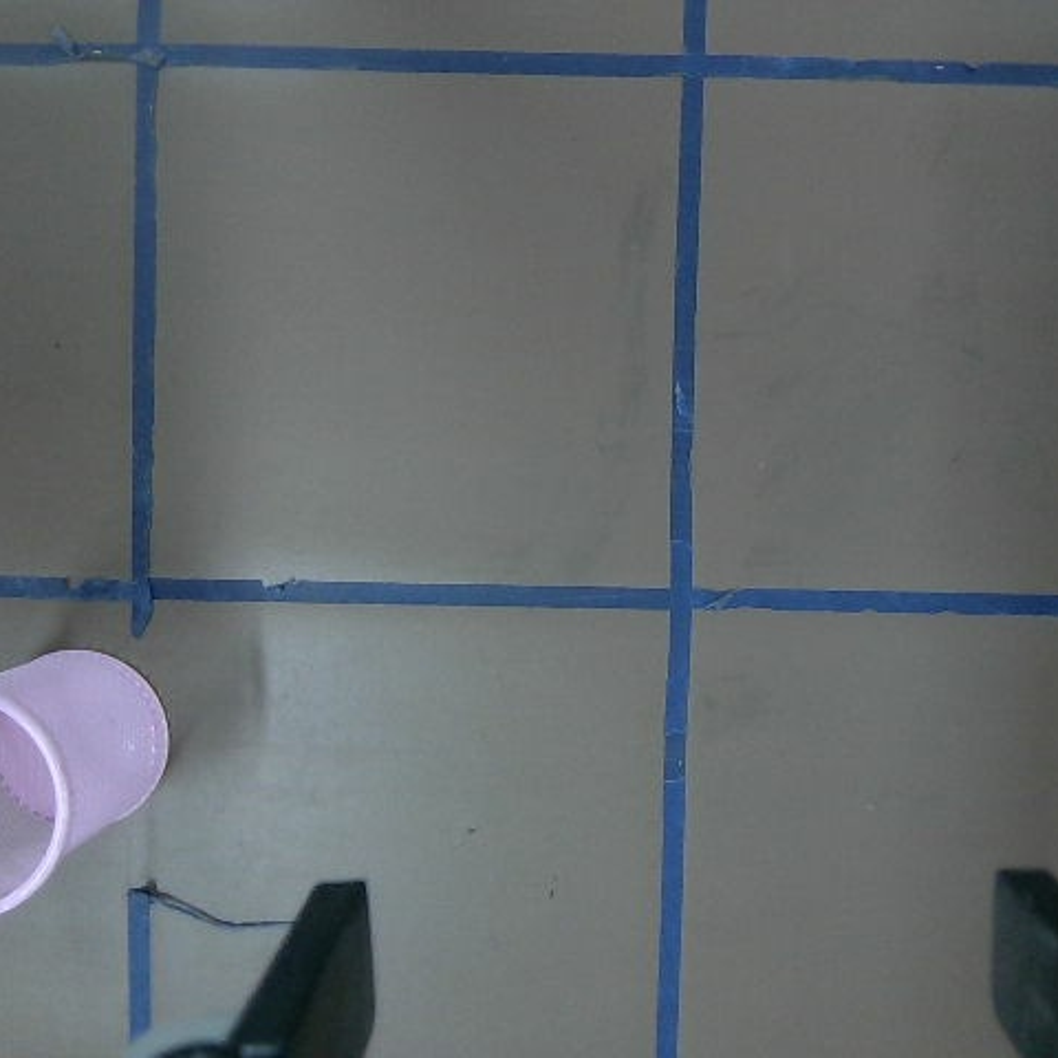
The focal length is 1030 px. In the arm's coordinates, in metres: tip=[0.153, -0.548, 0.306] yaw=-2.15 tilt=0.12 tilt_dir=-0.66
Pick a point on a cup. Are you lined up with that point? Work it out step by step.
Cup: at (12, 776)
Where the gripper would land: (622, 664)
Error right in the image ≈ -0.279 m
Error up in the image ≈ -0.044 m
Image right, in the arm's axes = (cos(yaw), sin(yaw)) = (cos(-2.15), sin(-2.15)) = (-0.547, -0.837)
Image up, in the arm's axes = (-sin(yaw), cos(yaw)) = (0.837, -0.547)
Move = error right · image right + error up · image up = -0.279 · (-0.547, -0.837) + (-0.044) · (0.837, -0.547) = (0.116, 0.258) m
Target = tip + move = (0.153, -0.548) + (0.116, 0.258) = (0.269, -0.290) m
Distance to move = √(0.116² + 0.258²) = 0.283 m
Lined up (within 0.02 m)? 0.283 ≥ 0.02, so no
